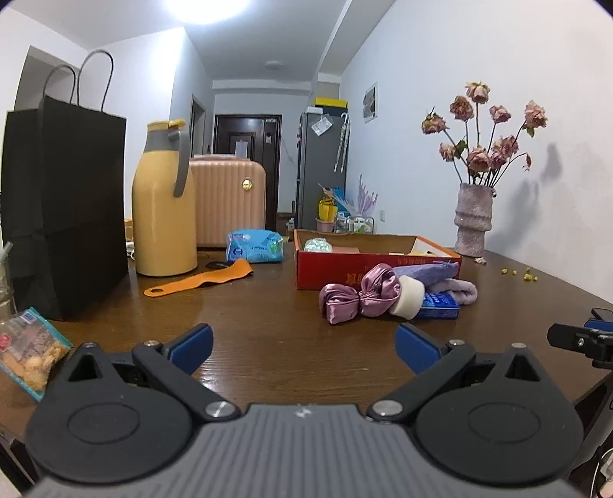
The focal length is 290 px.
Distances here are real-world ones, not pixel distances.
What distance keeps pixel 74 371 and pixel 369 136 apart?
8.919 feet

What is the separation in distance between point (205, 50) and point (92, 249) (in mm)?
3767

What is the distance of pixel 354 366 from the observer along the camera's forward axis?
290mm

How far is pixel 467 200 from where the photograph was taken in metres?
0.806

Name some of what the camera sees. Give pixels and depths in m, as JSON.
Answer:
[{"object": "scrunchie", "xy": [358, 297], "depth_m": 0.404}]

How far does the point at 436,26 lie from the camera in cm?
111.6

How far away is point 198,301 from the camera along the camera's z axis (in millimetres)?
427

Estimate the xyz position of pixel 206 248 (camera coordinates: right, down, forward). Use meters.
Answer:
(-0.268, -0.021, 0.748)

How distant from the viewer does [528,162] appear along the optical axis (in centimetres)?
67.3

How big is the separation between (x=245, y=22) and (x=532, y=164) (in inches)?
119.97

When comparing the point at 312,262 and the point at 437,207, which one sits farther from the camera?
the point at 437,207

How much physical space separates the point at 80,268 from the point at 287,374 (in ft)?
1.189

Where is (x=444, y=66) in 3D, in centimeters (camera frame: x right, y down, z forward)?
(74.8, -101.6, 115.5)

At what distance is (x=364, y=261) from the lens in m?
0.493

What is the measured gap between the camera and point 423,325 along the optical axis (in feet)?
1.255

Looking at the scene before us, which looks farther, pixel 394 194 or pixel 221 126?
pixel 221 126

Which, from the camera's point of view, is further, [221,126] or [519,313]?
[221,126]

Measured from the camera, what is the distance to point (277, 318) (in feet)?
1.298
